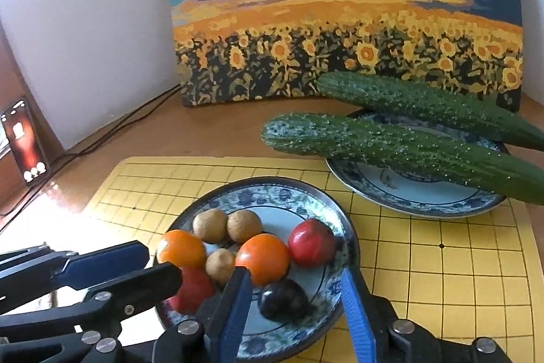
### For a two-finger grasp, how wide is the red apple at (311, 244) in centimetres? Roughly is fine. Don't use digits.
three centimetres

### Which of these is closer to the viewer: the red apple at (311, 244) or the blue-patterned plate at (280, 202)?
the red apple

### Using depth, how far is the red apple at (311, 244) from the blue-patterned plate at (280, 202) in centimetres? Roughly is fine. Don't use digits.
seven centimetres

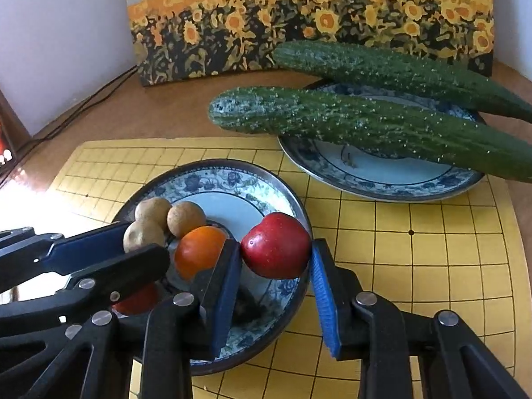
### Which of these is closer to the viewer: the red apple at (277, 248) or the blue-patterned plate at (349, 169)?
the red apple

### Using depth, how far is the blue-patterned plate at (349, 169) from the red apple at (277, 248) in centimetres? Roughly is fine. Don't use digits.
nine centimetres

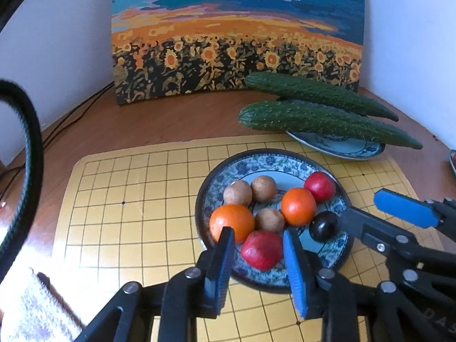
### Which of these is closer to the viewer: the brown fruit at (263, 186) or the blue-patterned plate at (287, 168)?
the brown fruit

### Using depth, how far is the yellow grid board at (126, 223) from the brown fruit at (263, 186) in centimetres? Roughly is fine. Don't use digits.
fourteen centimetres

